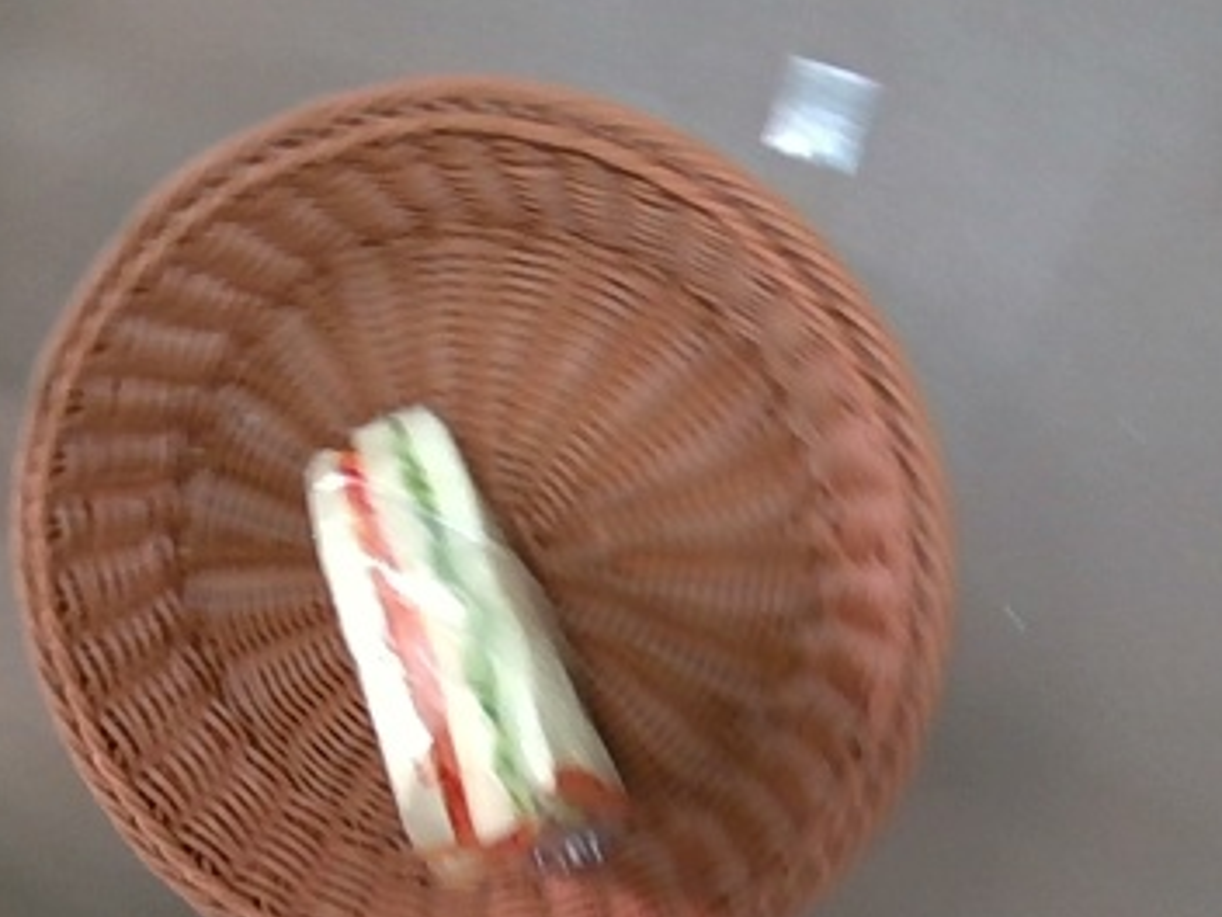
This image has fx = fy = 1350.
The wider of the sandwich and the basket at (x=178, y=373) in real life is the basket.
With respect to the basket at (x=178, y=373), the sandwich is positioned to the right in the frame.
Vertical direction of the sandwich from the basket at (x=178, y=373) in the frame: down
